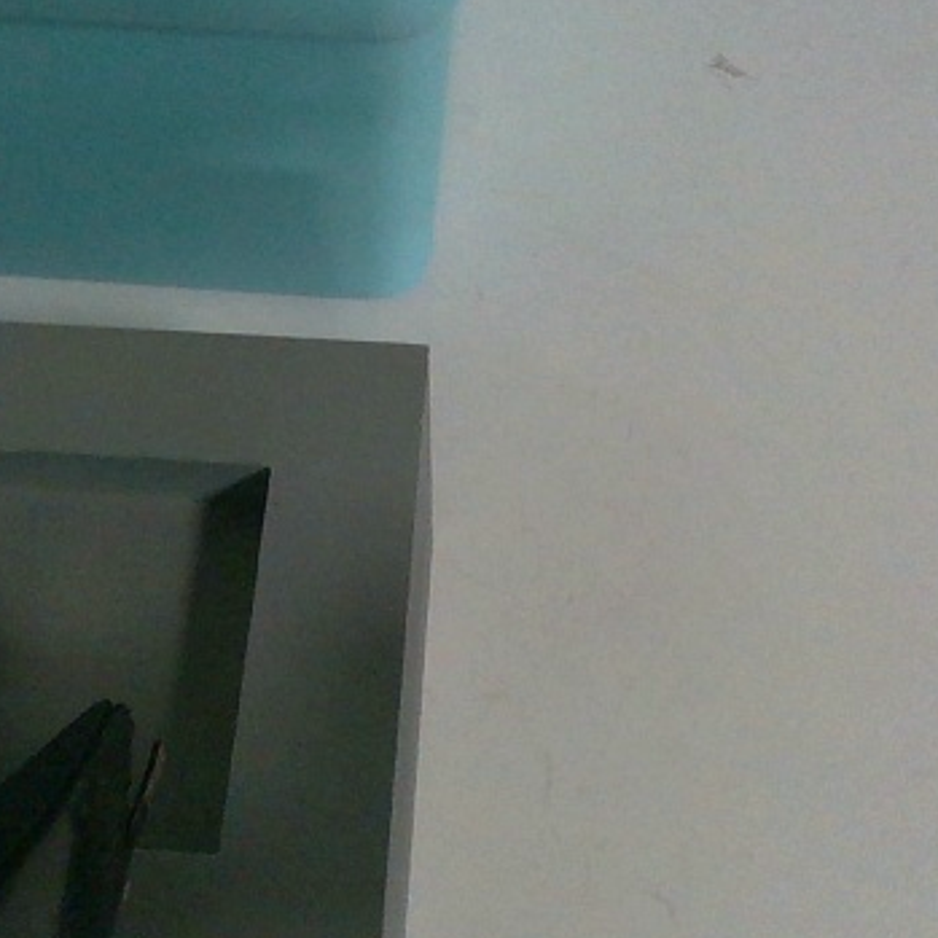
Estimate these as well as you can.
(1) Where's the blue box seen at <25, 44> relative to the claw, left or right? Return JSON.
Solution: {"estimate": "left"}
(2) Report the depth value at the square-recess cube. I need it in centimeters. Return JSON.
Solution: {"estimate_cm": 15.1}
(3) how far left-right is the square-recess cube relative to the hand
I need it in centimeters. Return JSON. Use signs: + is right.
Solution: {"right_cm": -6.8}
